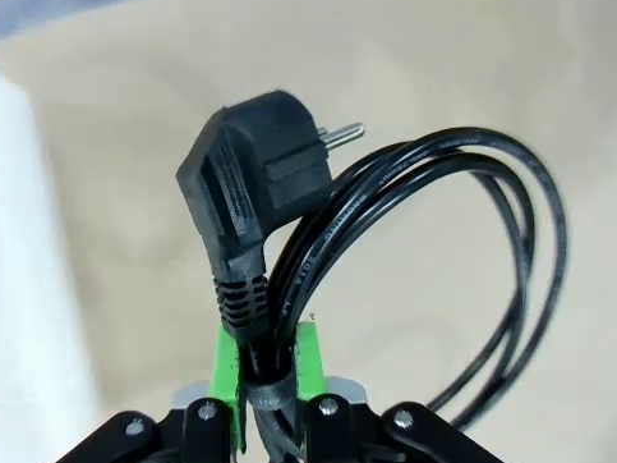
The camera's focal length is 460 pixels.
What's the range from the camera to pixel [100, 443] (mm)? Estimated at 90 mm.
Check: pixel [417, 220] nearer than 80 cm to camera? Yep.
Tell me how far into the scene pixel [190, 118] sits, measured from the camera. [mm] It's 332 mm away.
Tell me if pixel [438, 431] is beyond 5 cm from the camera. Yep.
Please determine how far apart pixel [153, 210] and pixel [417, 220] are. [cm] Roughly 20.5 cm in a straight line.
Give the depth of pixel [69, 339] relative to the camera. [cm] Approximately 33.8 cm.
